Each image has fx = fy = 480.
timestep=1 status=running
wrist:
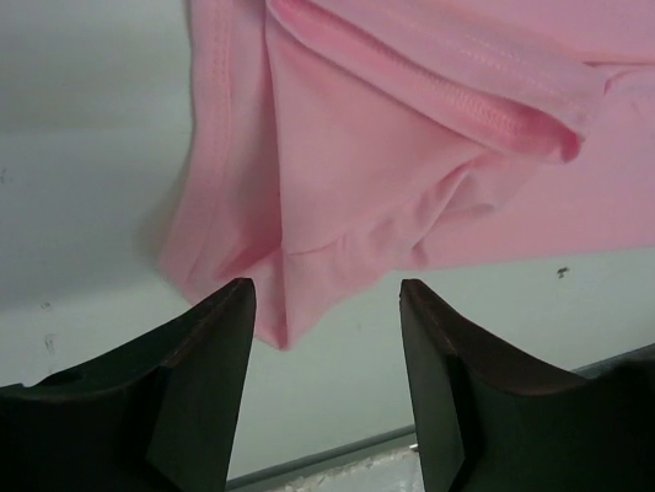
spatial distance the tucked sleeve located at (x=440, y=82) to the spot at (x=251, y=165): 8.4 cm
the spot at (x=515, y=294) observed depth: 31.2 cm
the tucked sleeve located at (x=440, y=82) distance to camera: 19.0 cm
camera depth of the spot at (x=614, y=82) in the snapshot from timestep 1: 22.2 cm
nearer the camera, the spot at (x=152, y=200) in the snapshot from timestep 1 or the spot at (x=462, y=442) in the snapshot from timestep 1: The spot at (x=462, y=442) in the snapshot from timestep 1
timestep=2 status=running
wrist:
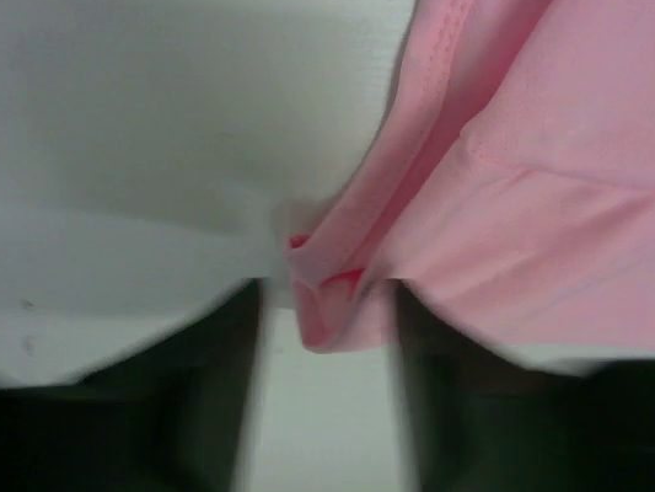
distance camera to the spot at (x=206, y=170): 14.5 cm
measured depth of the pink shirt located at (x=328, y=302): 17.7 cm
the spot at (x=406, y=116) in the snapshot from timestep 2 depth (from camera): 14.1 cm
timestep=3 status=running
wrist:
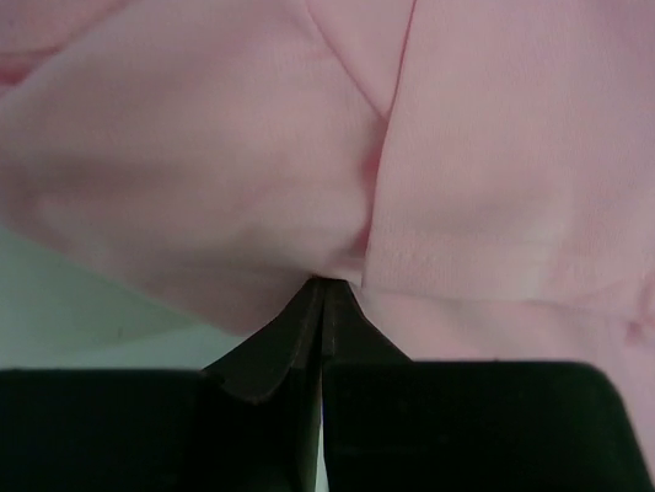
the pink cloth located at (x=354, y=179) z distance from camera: 14.3 cm
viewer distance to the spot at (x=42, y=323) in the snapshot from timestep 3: 13.5 cm
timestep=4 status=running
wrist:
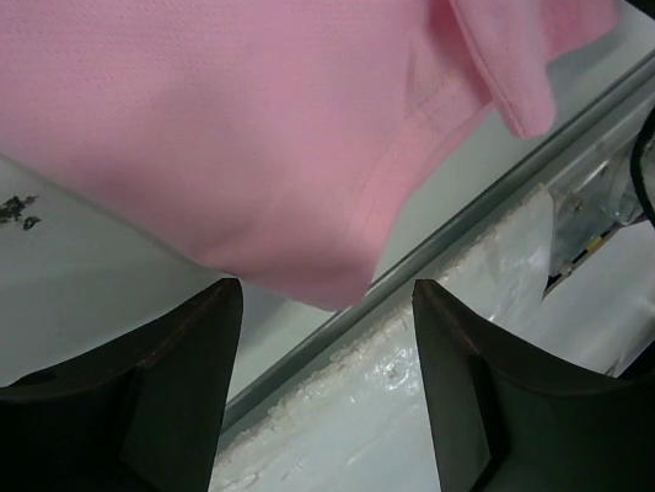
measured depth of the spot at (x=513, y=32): 14.0 cm
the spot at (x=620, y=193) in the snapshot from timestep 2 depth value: 16.7 cm
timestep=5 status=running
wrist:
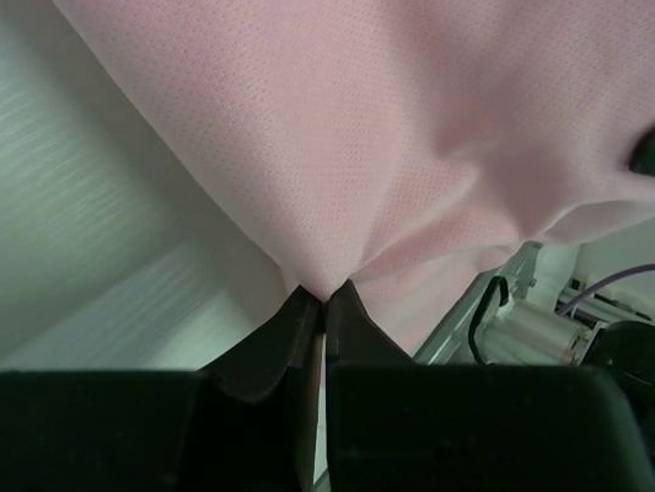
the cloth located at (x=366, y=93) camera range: 11.8 cm
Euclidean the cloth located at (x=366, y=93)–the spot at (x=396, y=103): 1.0 cm
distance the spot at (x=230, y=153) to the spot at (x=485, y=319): 35.5 cm
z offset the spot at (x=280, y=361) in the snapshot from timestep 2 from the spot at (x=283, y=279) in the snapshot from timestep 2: 2.8 cm
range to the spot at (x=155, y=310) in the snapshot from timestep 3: 14.3 cm
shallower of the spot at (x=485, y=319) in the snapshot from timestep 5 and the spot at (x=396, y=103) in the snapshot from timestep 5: The spot at (x=396, y=103) in the snapshot from timestep 5
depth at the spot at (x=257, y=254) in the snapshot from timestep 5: 18.0 cm
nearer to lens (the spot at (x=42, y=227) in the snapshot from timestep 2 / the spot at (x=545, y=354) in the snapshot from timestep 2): The spot at (x=42, y=227) in the snapshot from timestep 2
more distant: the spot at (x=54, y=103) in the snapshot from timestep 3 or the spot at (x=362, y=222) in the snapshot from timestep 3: The spot at (x=362, y=222) in the snapshot from timestep 3
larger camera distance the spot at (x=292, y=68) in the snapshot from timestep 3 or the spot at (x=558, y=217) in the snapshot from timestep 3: The spot at (x=558, y=217) in the snapshot from timestep 3
